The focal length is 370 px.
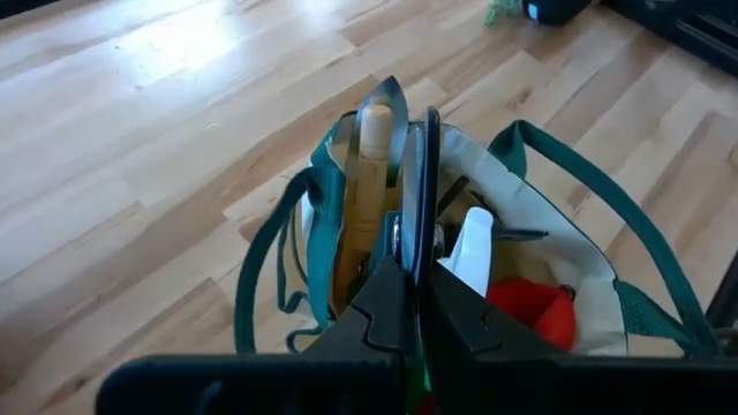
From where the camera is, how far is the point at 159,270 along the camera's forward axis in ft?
1.02

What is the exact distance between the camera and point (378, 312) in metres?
0.07

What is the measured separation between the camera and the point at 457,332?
2.49 inches

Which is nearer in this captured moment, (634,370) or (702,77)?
(634,370)

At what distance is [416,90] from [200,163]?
254 millimetres

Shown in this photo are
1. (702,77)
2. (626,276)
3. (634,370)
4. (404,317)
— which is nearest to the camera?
(634,370)

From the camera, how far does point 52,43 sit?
1.356 feet

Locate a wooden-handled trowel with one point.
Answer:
(371,173)

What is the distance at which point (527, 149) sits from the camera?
420mm

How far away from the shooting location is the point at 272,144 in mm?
384

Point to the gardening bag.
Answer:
(577, 261)

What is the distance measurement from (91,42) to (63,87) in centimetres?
7.1

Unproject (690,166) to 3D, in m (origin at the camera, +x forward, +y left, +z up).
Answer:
(0.438, -0.378, 0.052)

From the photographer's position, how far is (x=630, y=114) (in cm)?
47.1

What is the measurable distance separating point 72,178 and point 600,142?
55.9 centimetres

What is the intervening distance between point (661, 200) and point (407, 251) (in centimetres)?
44.1

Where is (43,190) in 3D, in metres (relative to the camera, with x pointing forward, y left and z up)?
(0.331, 0.294, 0.018)

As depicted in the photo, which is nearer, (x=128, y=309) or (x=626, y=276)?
(x=128, y=309)

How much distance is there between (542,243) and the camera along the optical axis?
0.699 feet
